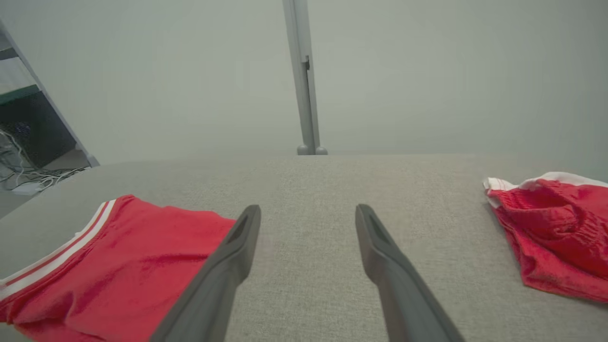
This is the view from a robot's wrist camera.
Q1. Which sits in front relative to the camera, the spot at (347, 301) or the spot at (336, 98)? Answer in JSON.
A1. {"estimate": "spot at (347, 301)"}

Q2. How far into the scene is the spot at (212, 152), counting from the camera, in m? A rough figure will do. Answer in JSON.
A2. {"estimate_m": 0.89}

Q3. In this picture, how far from the camera is the spot at (562, 186), in m? A rough figure will do. Answer in JSON.
A3. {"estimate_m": 0.23}

Q4. Say whether the spot at (527, 326) is located less than 0.1 m from the camera that shot this. Answer in JSON.
A4. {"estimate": false}

Q5. Let me check the distance from the spot at (527, 326) to the spot at (336, 98). In m, please. A rough figure will do. Answer in JSON.
A5. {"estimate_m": 0.62}

Q6. Please tell me whether the spot at (274, 103) or the spot at (40, 256) is farther from the camera. Answer in JSON.
A6. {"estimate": "spot at (274, 103)"}

